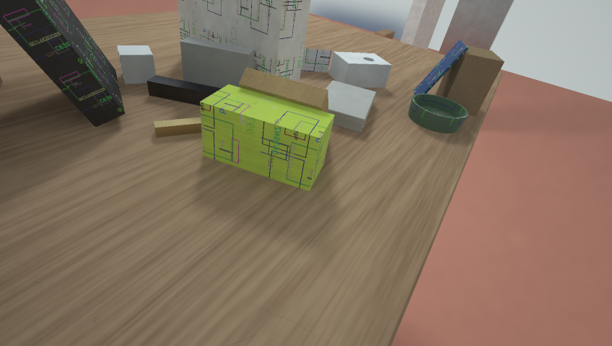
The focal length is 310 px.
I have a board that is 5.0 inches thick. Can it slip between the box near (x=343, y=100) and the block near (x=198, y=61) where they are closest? Nope.
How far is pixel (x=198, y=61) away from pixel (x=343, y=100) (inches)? Approx. 7.5 inches.
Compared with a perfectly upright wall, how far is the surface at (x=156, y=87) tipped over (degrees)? Approx. 0°.
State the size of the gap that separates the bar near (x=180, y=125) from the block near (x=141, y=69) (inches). Approx. 4.9 inches.
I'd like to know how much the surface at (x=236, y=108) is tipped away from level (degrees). Approx. 1°.
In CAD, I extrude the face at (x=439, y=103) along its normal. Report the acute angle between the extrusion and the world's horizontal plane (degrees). Approx. 5°.
